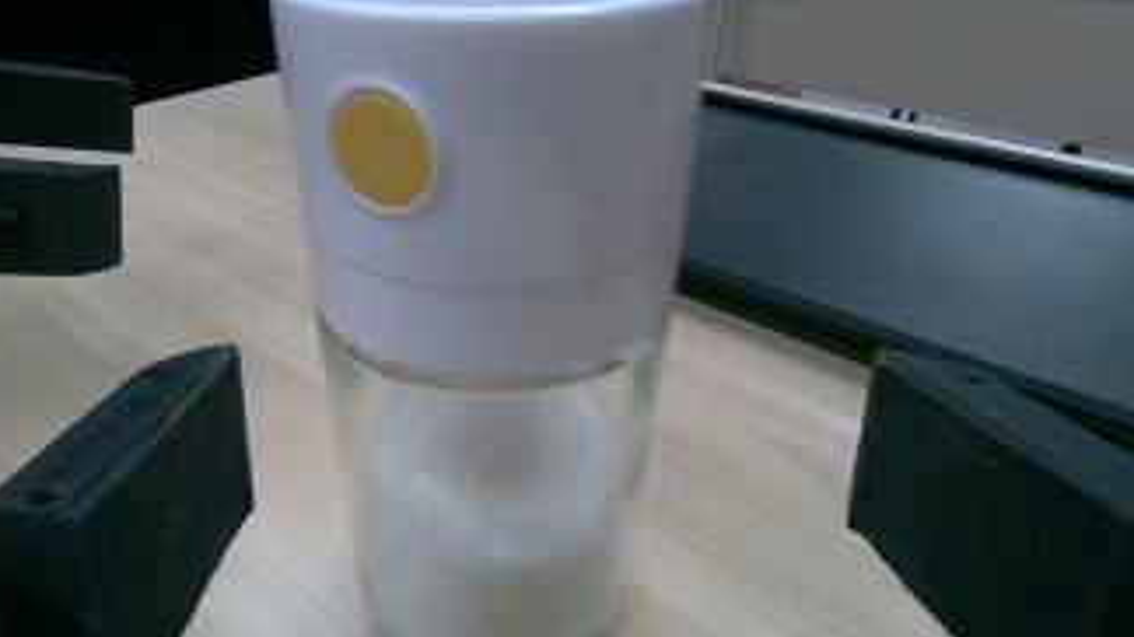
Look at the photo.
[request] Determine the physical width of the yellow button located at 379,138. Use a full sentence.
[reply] A gripper closing on the yellow button located at 379,138 needs an opening of about 1.4 cm.
